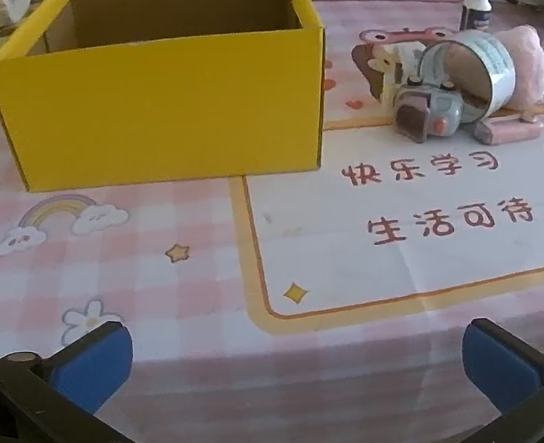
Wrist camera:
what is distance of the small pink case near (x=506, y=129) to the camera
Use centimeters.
Roughly 42.0 cm from the viewpoint.
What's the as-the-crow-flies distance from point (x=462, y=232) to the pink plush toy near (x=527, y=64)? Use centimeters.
That's roughly 20.1 cm.
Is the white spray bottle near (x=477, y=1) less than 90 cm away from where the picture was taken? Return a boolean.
True
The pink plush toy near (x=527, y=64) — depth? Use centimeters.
About 42.1 cm from the camera.
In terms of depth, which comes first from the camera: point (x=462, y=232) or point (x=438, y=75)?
That would be point (x=462, y=232).
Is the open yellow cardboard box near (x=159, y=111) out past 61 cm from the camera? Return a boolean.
False
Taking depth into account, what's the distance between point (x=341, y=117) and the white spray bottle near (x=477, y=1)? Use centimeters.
Around 22.4 cm, point to point.
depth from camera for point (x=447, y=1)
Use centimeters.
The depth is 71.1 cm.
